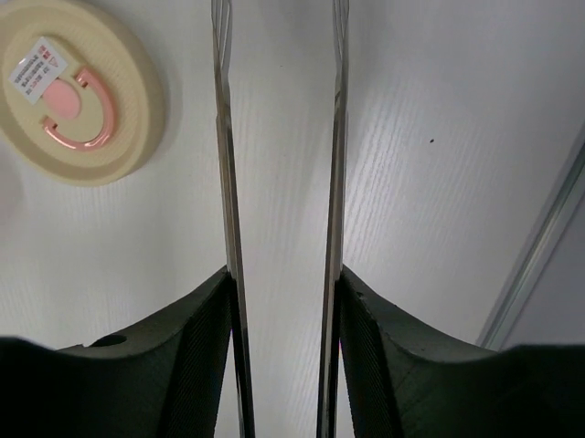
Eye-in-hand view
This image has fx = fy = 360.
Question: The spot at <250, 225> is how far from the camera?
1) 585 millimeters 2) 268 millimeters
Answer: 2) 268 millimeters

Question: Measure the spot at <486, 316> to the spot at <22, 161>, straight line.
1) 376 millimeters 2) 123 millimeters 3) 70 millimeters 4) 215 millimeters
Answer: 1) 376 millimeters

Question: How much distance separates the camera from the spot at <486, 316>?
1) 280 millimeters 2) 147 millimeters
Answer: 1) 280 millimeters

Question: How far off is the spot at <582, 99> from whoever took this picture?
1) 208 millimeters 2) 402 millimeters
Answer: 1) 208 millimeters

Question: how much farther is the spot at <22, 161> compared to the spot at <521, 99>
1) 54 millimeters 2) 28 millimeters
Answer: 1) 54 millimeters

Question: Estimate the true distance between the spot at <521, 99> and the spot at <520, 289>.
1) 16 millimeters 2) 142 millimeters 3) 33 millimeters 4) 69 millimeters
Answer: 2) 142 millimeters

Question: From this vantage point, how far off is the spot at <229, 258>?
1) 412 millimeters 2) 279 millimeters 3) 609 millimeters 4) 189 millimeters
Answer: 2) 279 millimeters

Question: What's the depth of the spot at <520, 289> in this frame?
1) 443 millimeters 2) 270 millimeters
Answer: 2) 270 millimeters

